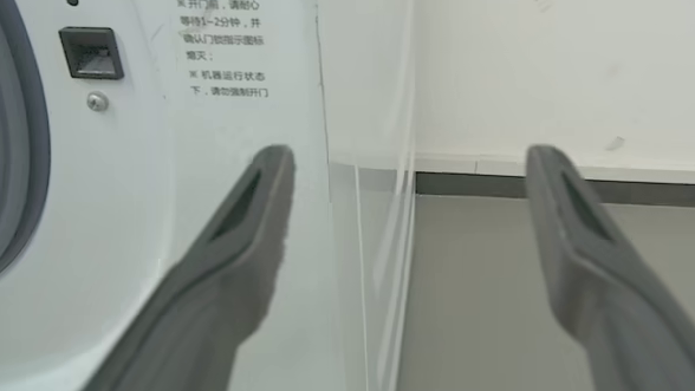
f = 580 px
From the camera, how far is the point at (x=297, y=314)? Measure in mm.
291 mm
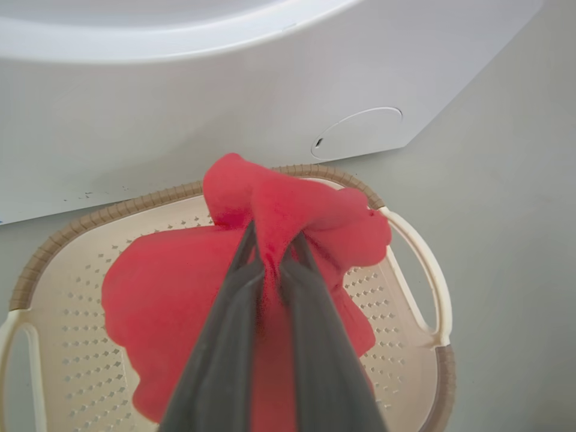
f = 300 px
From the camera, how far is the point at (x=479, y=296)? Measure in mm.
414 mm
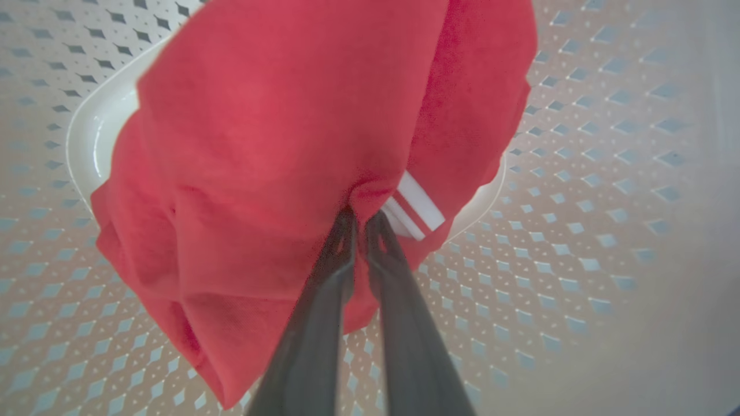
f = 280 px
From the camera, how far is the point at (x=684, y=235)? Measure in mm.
108 mm
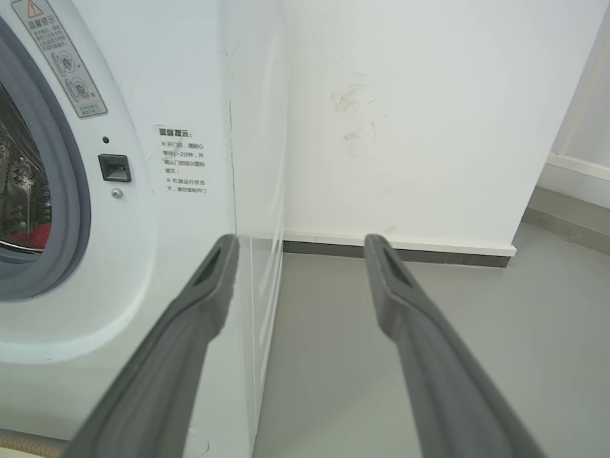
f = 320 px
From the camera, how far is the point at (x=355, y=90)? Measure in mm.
755 mm
